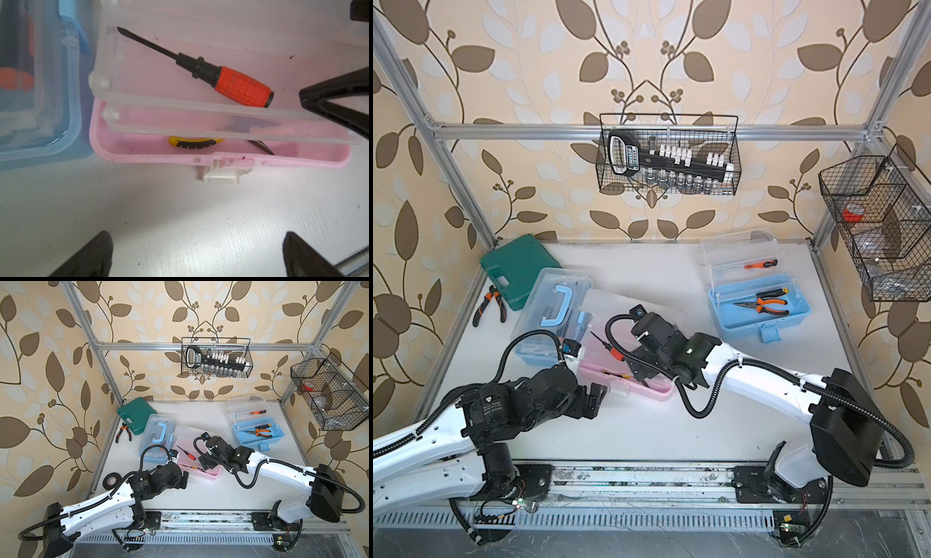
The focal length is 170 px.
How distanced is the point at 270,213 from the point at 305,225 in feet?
0.172

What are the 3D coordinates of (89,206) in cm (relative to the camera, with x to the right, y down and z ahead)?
(-10.7, 7.2, 20.4)

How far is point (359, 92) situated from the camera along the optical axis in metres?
0.097

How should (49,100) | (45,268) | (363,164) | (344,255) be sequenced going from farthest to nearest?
1. (363,164)
2. (344,255)
3. (45,268)
4. (49,100)

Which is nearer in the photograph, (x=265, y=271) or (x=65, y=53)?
(x=65, y=53)

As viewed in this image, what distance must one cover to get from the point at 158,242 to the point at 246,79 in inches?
7.42

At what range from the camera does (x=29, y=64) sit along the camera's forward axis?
0.134 metres

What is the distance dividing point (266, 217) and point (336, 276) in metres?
0.173

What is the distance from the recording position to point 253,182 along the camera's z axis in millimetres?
225

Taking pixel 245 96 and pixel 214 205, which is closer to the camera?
pixel 245 96

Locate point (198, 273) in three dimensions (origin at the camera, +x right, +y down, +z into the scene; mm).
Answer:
(17, 145, 195)

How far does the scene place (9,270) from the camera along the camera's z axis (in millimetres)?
184

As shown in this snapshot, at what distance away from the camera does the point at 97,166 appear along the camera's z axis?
0.706 ft

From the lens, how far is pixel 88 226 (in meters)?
0.199

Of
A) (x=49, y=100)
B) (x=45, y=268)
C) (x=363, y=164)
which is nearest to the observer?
(x=49, y=100)

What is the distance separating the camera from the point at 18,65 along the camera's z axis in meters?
0.129

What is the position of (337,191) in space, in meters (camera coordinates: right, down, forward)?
(0.225, 0.072, 0.234)

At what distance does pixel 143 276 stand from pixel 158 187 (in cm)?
9.0

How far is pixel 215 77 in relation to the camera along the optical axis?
5.99 inches

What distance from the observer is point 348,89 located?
102mm

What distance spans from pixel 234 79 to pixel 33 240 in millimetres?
253

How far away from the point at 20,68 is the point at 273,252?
0.977 ft

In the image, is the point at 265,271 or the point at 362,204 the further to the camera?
the point at 362,204
